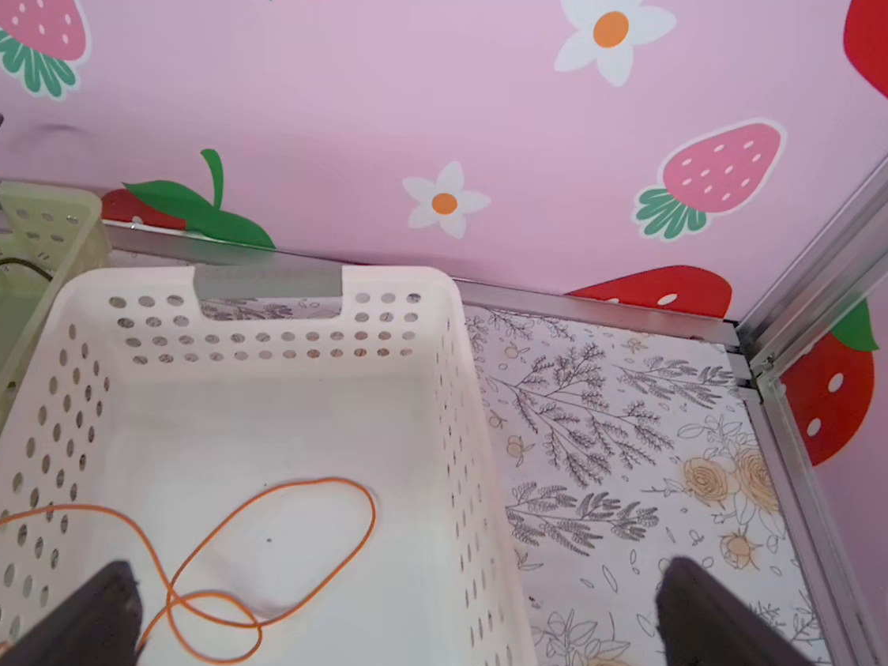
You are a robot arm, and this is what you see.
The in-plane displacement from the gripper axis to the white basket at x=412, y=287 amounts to 0.011 m right and 0.048 m down.
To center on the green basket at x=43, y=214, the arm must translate left.
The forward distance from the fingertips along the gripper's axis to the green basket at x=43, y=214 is 0.244 m.
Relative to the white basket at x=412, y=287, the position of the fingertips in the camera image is lower.
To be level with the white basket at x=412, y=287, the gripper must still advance 0.209 m.
